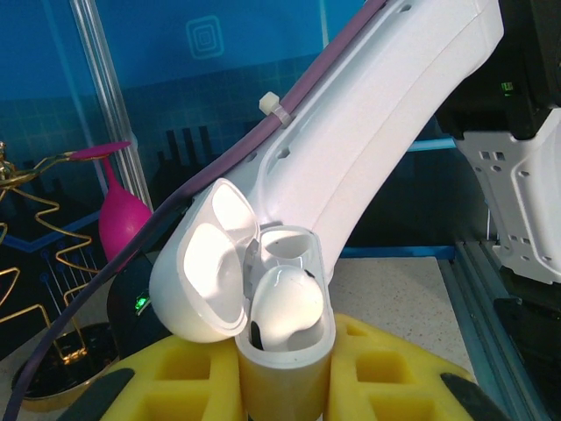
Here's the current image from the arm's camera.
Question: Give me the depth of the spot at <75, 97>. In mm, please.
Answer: Depth: 717 millimetres.

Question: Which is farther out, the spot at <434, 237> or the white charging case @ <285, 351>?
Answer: The spot at <434, 237> is the more distant one.

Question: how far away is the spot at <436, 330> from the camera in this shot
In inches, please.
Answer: The camera is 18.6 inches from the spot at <436, 330>.

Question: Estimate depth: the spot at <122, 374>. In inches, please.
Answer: About 2.4 inches.

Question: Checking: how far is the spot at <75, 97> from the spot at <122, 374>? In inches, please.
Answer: They're about 32.1 inches apart.

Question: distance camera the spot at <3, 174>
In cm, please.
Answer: Somewhere near 40.7 centimetres.

